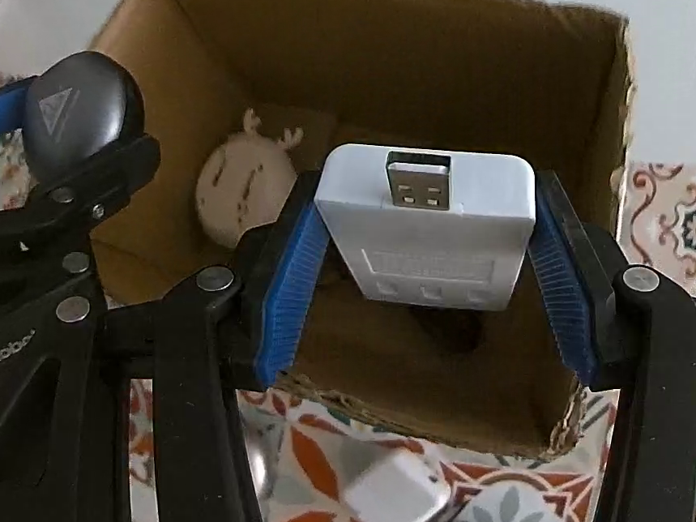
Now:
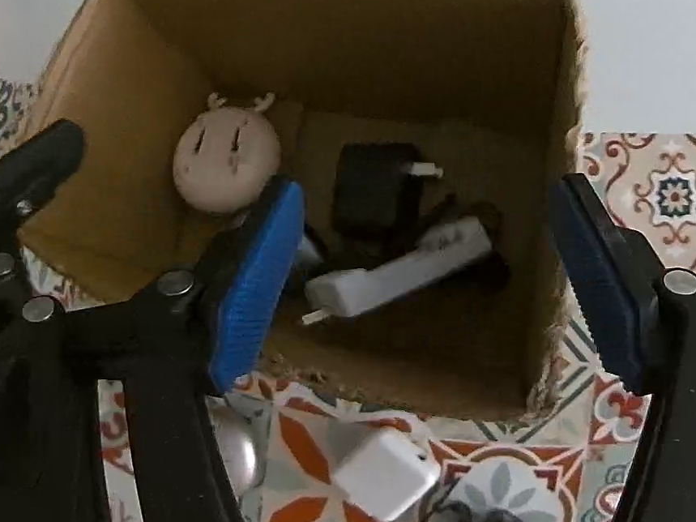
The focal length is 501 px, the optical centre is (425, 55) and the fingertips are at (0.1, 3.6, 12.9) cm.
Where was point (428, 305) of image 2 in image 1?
[450, 335]
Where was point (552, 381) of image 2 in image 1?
[576, 419]
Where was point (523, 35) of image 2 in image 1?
[568, 66]
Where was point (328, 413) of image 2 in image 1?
[341, 431]
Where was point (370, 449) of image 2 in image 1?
[382, 468]
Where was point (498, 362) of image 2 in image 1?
[515, 391]
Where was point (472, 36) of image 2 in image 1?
[513, 67]
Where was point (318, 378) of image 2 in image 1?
[339, 399]
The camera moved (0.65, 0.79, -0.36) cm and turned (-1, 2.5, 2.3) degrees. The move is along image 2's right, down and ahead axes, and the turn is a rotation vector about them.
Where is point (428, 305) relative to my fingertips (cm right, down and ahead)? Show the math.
In image 1: (450, 335)
Lens distortion: too large to triangulate
Estimated depth ≈ 25.7 cm
Right of the camera ≈ 0.1 cm
Down from the camera ≈ 14.1 cm
Offset = (right, down, depth) - fingertips = (0.1, 14.1, 25.7) - (0.1, 3.6, 12.9) = (0.0, 10.5, 12.8) cm
Is that point where the fingertips would close? no
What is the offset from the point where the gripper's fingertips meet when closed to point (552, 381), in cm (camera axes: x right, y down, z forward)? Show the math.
In image 1: (576, 419)
Lens distortion: too large to triangulate
Estimated depth ≈ 11.2 cm
Right of the camera ≈ 3.5 cm
Down from the camera ≈ 8.8 cm
Offset = (right, down, depth) - fingertips = (3.5, 8.8, 11.2) - (0.1, 3.6, 12.9) = (3.4, 5.2, -1.7) cm
Is that point where the fingertips would close? no
